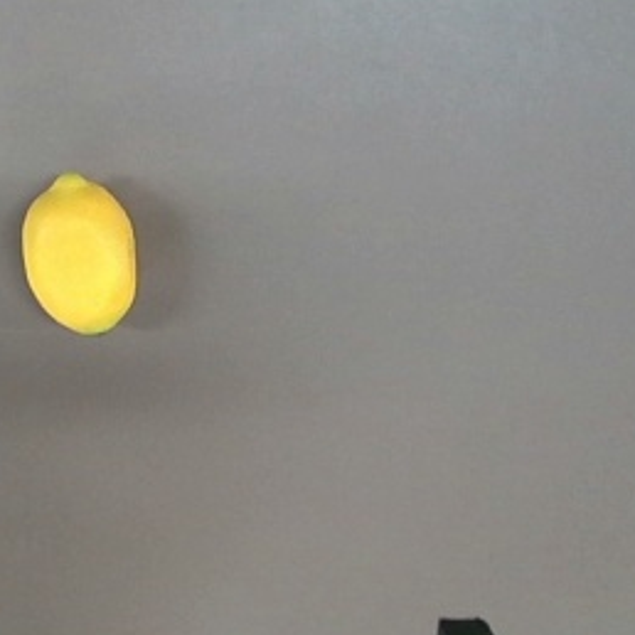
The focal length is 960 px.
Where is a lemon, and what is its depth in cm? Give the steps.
Pixel: (79, 252)
Opposite edges: (78, 173), (78, 331)
Size in pixels = 331 - 173 = 158 px
Physical size: about 8.8 cm
Depth = focal length * physical size / size in pixels = 960 * 8.8 / 158 = 53.5 cm
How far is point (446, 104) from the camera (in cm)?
54.4
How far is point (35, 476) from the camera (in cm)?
60.2
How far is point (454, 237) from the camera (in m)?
0.561
